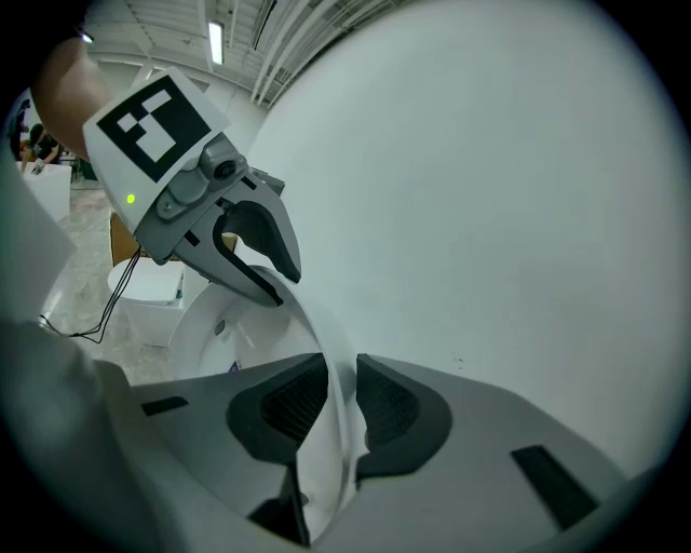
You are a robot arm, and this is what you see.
When the spot at (258, 162) and the spot at (410, 135) are compared by distance to the camera, the closer is the spot at (410, 135).
The image puts the spot at (229, 214) at a depth of 11.7 cm.
The distance of the spot at (410, 135) from the spot at (258, 162) is about 131.0 cm.
